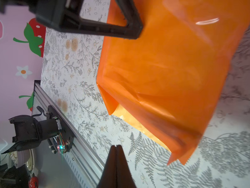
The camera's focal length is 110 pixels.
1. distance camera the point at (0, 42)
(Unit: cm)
Maybe 37.8 centimetres.
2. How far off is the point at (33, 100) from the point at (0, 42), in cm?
It comes to 28.7 centimetres.
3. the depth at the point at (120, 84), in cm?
Looks like 12.7 centimetres.
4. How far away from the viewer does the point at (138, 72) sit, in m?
It's about 0.119 metres away.
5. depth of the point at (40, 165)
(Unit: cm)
The depth is 52.5 centimetres.
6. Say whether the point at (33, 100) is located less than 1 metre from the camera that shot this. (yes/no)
Yes.
